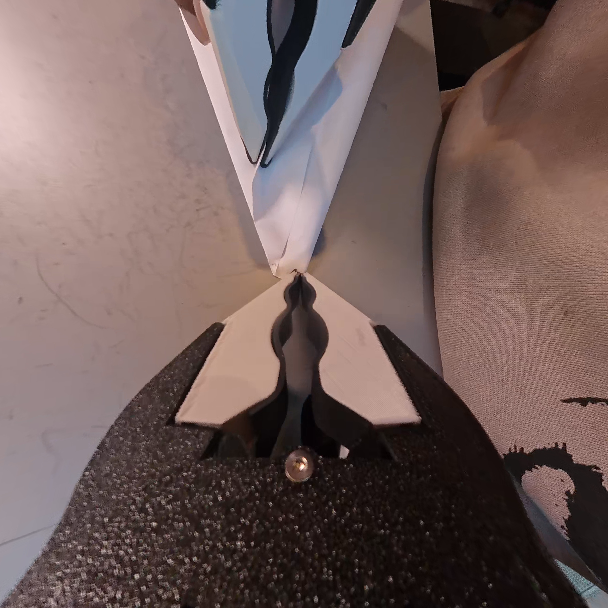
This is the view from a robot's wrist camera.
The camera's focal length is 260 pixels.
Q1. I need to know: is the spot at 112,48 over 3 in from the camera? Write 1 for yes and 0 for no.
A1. 1

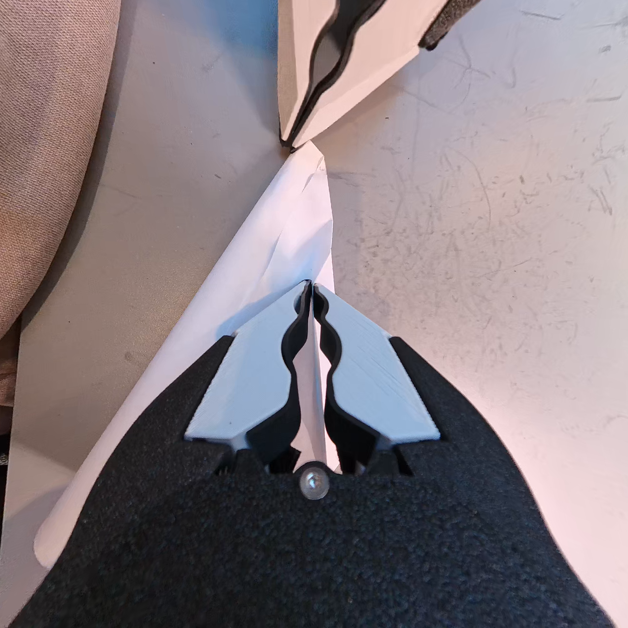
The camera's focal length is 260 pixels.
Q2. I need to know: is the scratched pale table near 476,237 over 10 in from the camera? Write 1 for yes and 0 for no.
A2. 0

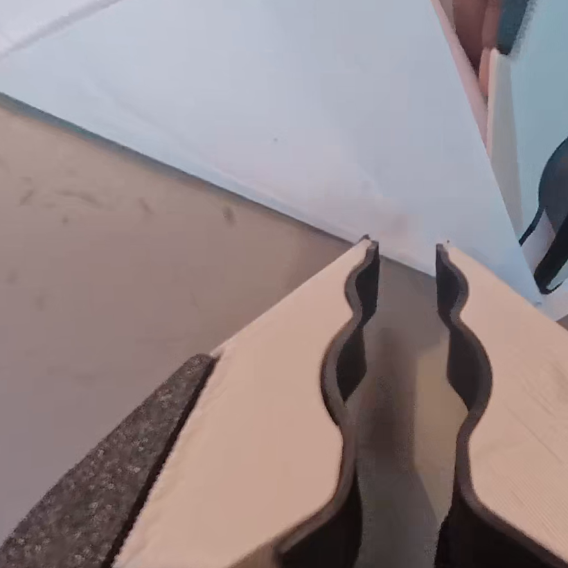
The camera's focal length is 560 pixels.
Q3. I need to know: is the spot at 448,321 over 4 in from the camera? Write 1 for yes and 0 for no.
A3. 1

